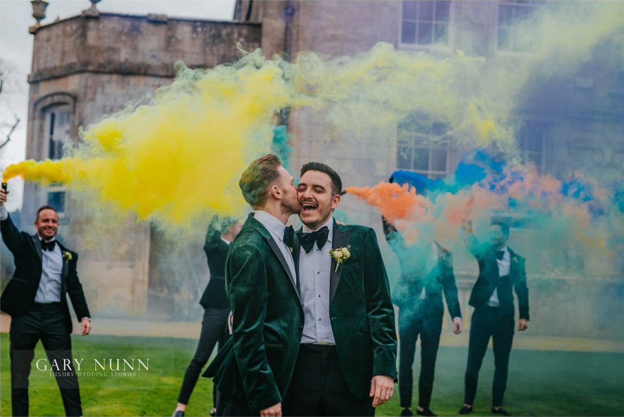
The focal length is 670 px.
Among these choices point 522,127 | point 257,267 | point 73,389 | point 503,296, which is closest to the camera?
point 257,267

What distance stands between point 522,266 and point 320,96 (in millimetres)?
2645

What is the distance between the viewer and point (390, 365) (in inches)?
139

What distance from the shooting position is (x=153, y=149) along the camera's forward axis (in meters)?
6.18

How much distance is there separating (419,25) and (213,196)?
3487mm

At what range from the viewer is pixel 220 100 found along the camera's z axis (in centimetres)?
635

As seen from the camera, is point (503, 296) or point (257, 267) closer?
point (257, 267)

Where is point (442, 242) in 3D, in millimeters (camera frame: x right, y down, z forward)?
(1292, 340, 6632)

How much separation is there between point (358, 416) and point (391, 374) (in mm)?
302

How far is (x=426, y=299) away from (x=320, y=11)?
386 centimetres

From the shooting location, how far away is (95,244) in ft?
27.5

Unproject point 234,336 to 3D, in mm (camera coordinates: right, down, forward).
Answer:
(-391, 647, 3377)

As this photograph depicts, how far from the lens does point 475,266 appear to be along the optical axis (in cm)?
781

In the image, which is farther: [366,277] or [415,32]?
[415,32]

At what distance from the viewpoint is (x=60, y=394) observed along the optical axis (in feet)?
19.3

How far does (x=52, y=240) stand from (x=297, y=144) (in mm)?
2908

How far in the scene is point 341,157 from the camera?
7.53 metres

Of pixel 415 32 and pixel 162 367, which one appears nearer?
pixel 162 367

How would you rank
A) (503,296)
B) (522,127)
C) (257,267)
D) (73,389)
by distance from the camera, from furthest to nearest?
(522,127) → (503,296) → (73,389) → (257,267)

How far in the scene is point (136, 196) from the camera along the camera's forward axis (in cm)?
640

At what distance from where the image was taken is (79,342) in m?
7.18

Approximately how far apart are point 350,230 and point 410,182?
3.28 meters

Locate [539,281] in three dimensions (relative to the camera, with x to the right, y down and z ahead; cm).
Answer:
(242, 77, 710)
